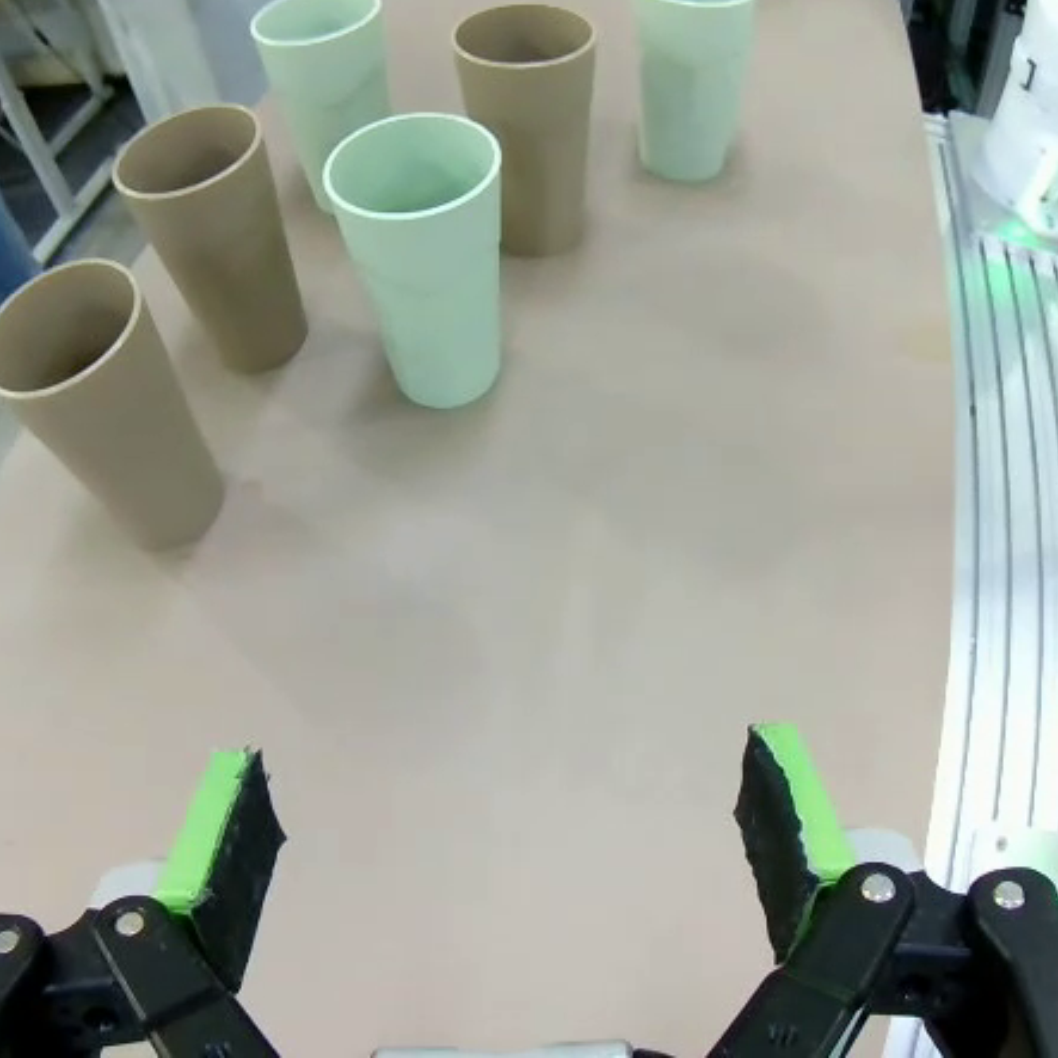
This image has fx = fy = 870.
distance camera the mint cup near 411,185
about 18.1 inches
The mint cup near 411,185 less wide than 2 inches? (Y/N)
N
